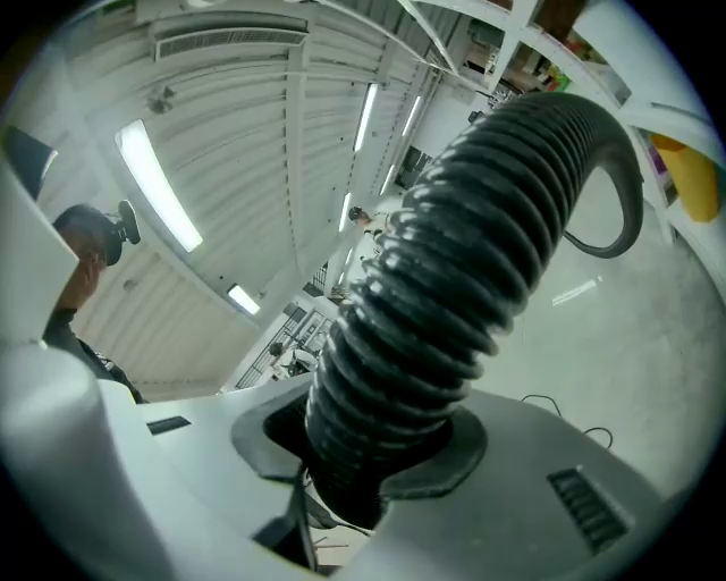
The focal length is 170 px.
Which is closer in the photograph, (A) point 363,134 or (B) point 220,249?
(B) point 220,249

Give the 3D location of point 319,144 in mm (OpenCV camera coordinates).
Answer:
(-598, -2122, 2070)

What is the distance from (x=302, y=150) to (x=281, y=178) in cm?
49.0

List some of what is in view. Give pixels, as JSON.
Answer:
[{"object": "hose", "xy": [454, 296]}]

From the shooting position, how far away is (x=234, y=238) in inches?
80.90

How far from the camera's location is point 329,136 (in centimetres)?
207.6

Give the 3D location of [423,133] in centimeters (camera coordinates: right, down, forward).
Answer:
(179.8, -434.8, 368.0)

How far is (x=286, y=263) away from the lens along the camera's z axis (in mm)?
3479

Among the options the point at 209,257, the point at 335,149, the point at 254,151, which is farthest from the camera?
the point at 335,149

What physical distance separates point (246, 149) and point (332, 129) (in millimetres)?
1364

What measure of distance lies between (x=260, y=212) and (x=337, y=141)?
65.87 inches

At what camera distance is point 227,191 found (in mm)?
1524

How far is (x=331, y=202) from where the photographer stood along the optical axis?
3.36 meters

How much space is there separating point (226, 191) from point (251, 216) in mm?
563

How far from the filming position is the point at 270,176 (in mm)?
1871

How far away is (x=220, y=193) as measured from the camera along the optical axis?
1.47 meters

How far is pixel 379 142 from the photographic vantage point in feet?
9.80

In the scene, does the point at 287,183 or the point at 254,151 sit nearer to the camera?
the point at 254,151
